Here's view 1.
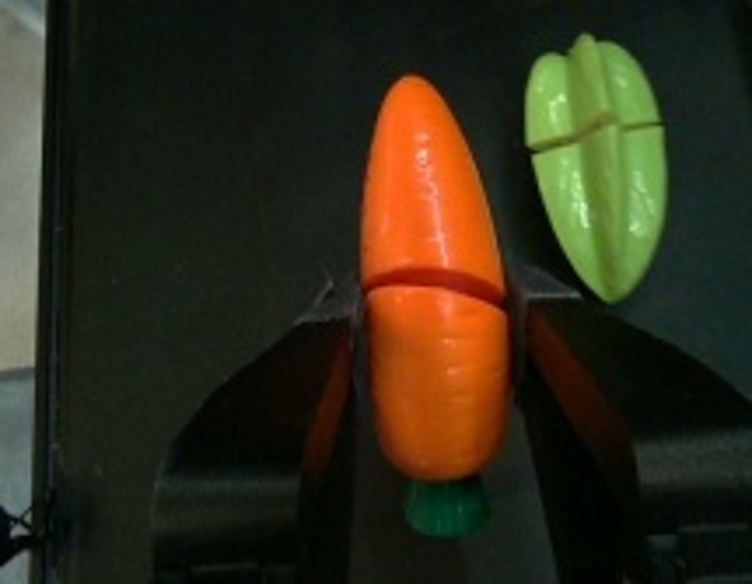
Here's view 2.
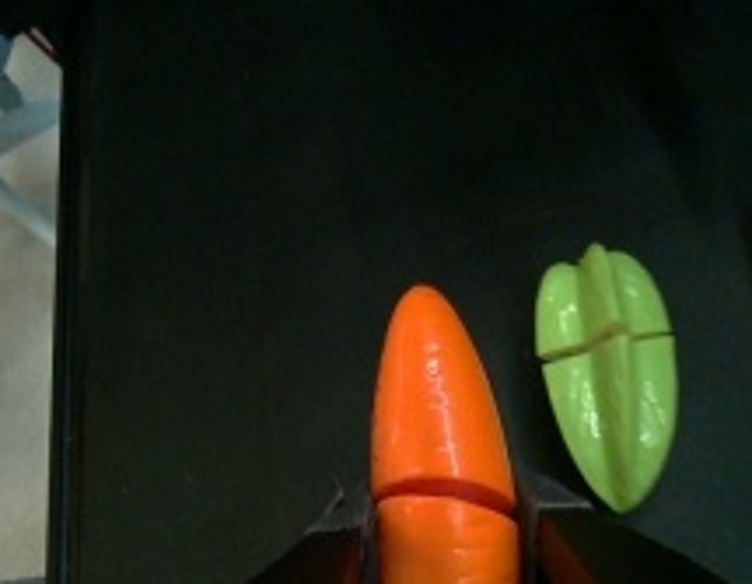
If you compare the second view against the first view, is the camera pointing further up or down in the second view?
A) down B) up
B

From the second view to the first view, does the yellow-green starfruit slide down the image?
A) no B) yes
A

